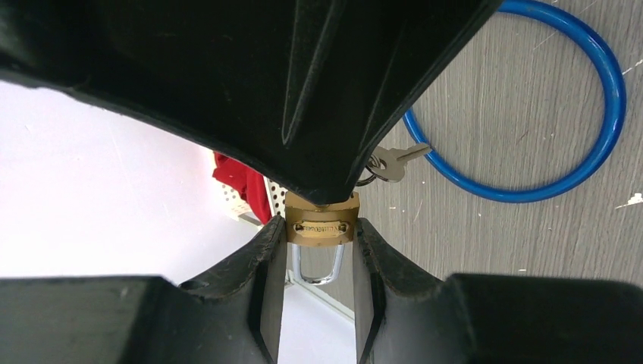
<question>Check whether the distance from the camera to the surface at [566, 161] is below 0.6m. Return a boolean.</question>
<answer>True</answer>
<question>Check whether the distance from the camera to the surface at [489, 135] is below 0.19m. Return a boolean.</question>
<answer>False</answer>
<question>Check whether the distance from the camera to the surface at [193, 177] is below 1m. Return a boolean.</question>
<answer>True</answer>
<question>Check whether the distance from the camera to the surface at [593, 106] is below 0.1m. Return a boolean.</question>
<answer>False</answer>
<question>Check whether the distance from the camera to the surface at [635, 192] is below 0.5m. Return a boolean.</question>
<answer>True</answer>
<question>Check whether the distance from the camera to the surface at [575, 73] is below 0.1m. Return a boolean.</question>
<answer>False</answer>
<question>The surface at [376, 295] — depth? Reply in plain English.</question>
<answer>From the lens, the surface at [376, 295] is about 0.061m away.</answer>
